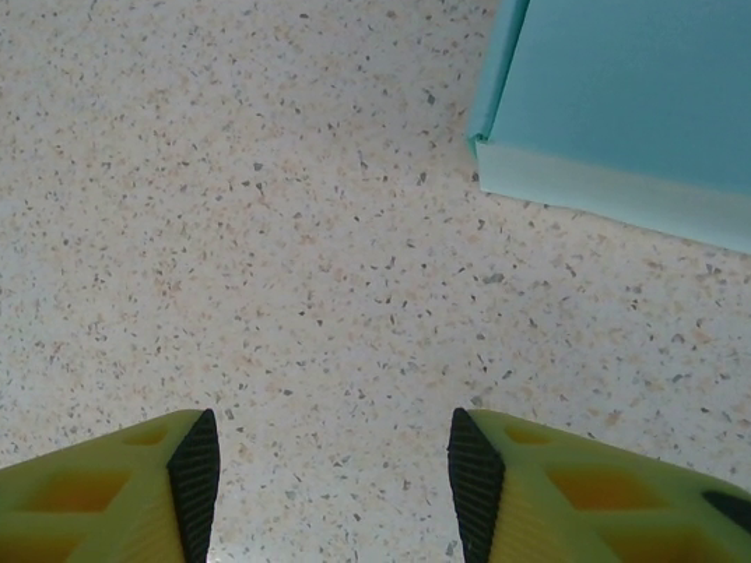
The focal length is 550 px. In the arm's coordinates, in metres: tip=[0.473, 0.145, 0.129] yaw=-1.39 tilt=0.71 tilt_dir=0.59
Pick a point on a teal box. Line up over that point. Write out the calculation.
Teal box: at (657, 46)
Spot straight below the gripper: (435, 381)
Error right in the picture ~ 0.073 m
Error up in the picture ~ 0.095 m
Picture right, in the arm's axes = (cos(yaw), sin(yaw)) = (cos(-1.39), sin(-1.39)) = (0.180, -0.984)
Picture up, in the arm's axes = (-sin(yaw), cos(yaw)) = (0.984, 0.180)
Move = error right * picture right + error up * picture up = 0.073 * (0.180, -0.984) + 0.095 * (0.984, 0.180) = (0.107, -0.055) m
Goal = tip + move = (0.473, 0.145) + (0.107, -0.055) = (0.580, 0.090) m
Length of the move = sqrt(0.107**2 + (-0.055)**2) = 0.120 m
Lined up to begin with (within 0.02 m)? 0.120 >= 0.02, so no
